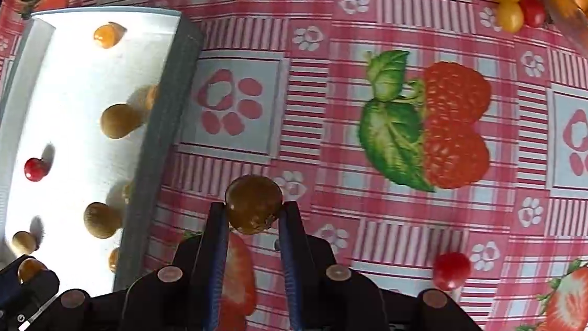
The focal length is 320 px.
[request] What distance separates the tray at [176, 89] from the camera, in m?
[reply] Somewhere near 0.210 metres.
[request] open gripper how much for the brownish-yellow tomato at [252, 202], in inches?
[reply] Roughly 0.9 inches.
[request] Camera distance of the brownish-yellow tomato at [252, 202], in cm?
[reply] That's 11.6 centimetres.
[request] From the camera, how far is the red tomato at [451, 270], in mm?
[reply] I'd estimate 137 millimetres.
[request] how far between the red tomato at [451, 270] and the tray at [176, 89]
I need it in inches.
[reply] Somewhere around 7.9 inches.
